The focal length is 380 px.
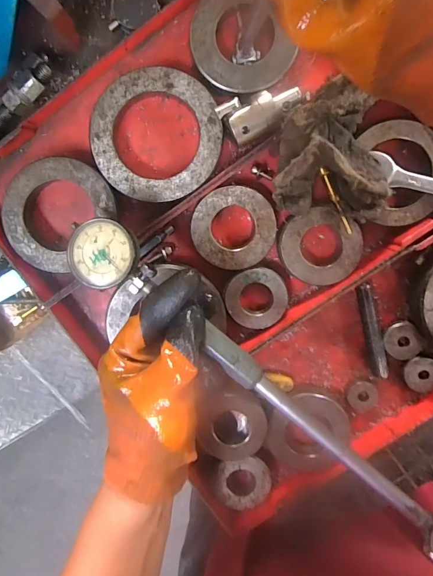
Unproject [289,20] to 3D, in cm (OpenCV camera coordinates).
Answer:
(3.3, -12.3, 15.6)

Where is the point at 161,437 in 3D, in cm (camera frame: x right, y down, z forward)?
(-3.9, 9.4, 27.2)

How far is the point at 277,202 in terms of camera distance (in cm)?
35.5

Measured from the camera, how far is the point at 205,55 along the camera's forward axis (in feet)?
0.99

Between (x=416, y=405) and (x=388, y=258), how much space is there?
156 mm

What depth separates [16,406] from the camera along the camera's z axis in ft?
3.54

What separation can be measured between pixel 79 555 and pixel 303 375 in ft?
0.80

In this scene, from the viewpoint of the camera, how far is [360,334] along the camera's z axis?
40.7 cm

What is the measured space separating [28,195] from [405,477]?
47.6 centimetres

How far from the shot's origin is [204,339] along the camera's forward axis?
29.6 centimetres

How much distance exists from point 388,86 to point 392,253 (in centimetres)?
22.2

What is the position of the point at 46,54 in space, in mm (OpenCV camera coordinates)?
(-158, -219, 302)

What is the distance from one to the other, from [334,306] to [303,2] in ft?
0.97

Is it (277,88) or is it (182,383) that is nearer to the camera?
(182,383)

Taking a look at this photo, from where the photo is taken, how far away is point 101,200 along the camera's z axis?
13.20 inches

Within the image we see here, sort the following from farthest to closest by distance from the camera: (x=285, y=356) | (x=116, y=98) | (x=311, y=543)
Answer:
(x=311, y=543) > (x=285, y=356) > (x=116, y=98)

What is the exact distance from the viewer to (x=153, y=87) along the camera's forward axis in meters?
0.31

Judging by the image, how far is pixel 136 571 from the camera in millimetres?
314

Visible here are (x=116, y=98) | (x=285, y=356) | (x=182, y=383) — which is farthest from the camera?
(x=285, y=356)

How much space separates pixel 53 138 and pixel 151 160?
0.326ft

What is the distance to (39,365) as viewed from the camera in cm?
103.1

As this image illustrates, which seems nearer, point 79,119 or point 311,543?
point 79,119

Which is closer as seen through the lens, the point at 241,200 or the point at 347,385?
the point at 241,200
